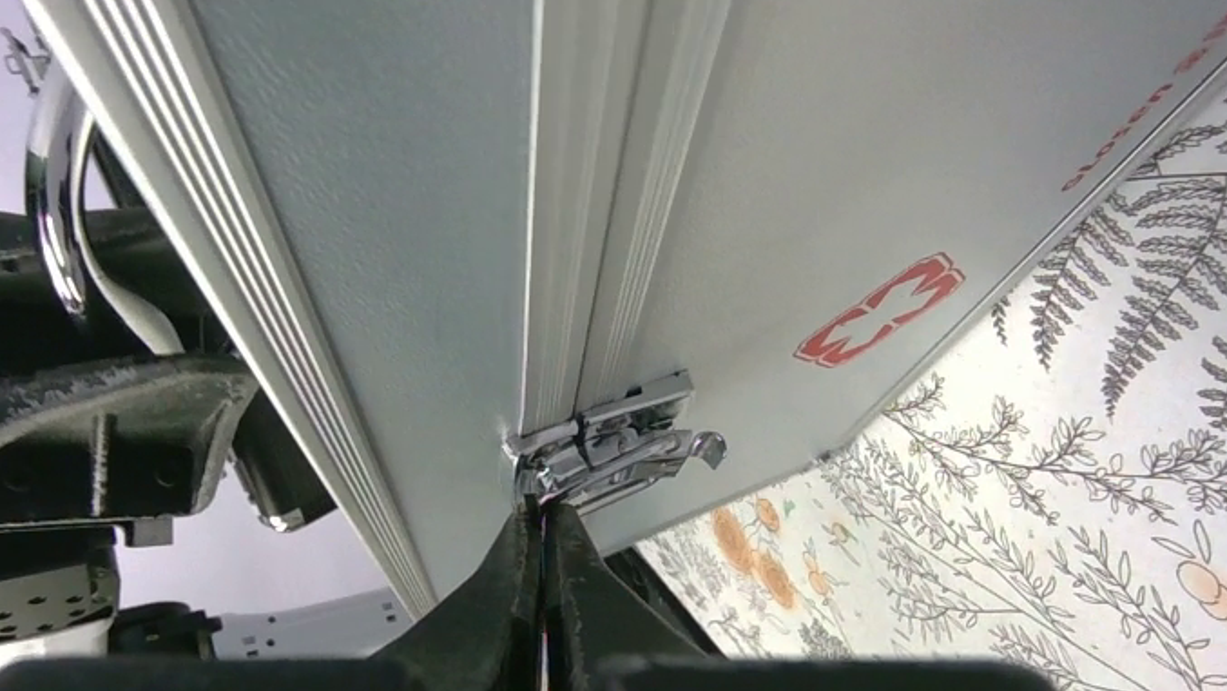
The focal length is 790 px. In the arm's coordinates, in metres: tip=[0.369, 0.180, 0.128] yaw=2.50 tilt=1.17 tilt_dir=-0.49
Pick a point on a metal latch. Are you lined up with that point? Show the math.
Metal latch: pixel (589, 461)
Going straight down, the gripper lands at: (1066, 308)
Gap right in the image ≈ -0.001 m
Gap up in the image ≈ 0.013 m (measured parallel to the ground, though from here the point appears below the landing spot)
Image right, in the arm's axes = (cos(yaw), sin(yaw)) = (cos(2.50), sin(2.50)) = (-0.801, 0.598)
Image up, in the arm's axes = (-sin(yaw), cos(yaw)) = (-0.598, -0.801)
Move = gap right × image right + gap up × image up = -0.001 × (-0.801, 0.598) + 0.013 × (-0.598, -0.801) = (-0.007, -0.011) m
New position = tip + move = (0.369, 0.180) + (-0.007, -0.011) = (0.362, 0.169) m
Distance to move = √((-0.007)² + (-0.011)²) = 0.013 m
Lined up (within 0.02 m)? 0.013 < 0.02, so yes
